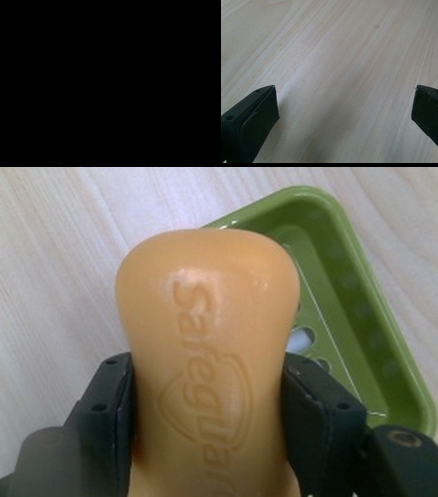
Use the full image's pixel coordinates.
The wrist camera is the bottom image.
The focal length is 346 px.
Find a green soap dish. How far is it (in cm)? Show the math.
Position in the image: (364, 319)
Edges: (261, 199), (435, 429)
Span in pixels = √((435 − 261)² + (429 − 199)²) = 288 px
Actual span ≈ 12.4 cm
Depth = focal length × actual span / span in pixels = 346 × 12.4 / 288 = 14.9 cm
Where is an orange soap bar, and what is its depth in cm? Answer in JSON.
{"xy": [207, 390], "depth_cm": 7.9}
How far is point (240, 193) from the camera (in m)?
0.184
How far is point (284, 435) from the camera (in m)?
0.086
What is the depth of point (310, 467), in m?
0.075
